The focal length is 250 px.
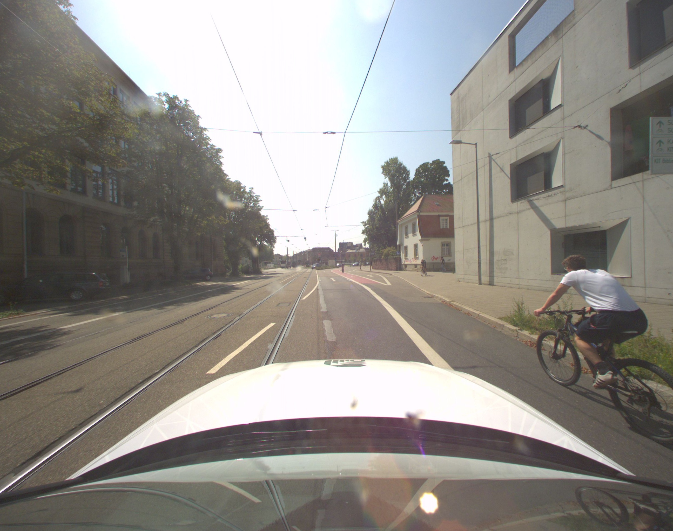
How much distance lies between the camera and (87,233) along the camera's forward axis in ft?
64.4

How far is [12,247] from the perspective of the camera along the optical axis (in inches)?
587

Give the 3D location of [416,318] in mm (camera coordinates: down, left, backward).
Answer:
(1510, -2116, -7113)

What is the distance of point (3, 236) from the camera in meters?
14.6

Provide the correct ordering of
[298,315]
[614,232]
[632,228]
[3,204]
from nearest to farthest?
[298,315] < [632,228] < [614,232] < [3,204]

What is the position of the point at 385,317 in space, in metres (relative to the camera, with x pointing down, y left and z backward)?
(1.50, -1.26, -7.20)

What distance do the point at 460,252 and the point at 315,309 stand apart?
530 inches

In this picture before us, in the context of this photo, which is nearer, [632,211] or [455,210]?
[632,211]

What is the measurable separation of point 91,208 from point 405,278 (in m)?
27.0

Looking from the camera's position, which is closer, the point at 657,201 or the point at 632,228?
the point at 657,201

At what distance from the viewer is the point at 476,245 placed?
16.0 m

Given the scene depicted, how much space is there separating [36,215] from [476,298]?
26716 mm

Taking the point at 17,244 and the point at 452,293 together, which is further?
the point at 17,244

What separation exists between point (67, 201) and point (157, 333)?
20.9 meters

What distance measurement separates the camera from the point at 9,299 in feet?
38.3

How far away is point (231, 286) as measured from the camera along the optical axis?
61.3 ft

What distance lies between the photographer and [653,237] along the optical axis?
7.55 meters

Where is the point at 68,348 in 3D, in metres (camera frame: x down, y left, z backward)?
(1.59, 5.18, -4.78)

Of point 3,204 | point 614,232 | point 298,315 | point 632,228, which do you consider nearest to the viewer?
point 298,315

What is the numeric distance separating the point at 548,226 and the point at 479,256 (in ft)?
14.4

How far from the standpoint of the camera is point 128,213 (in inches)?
830

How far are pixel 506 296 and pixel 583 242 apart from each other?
4.73 m

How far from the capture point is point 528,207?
39.3 ft
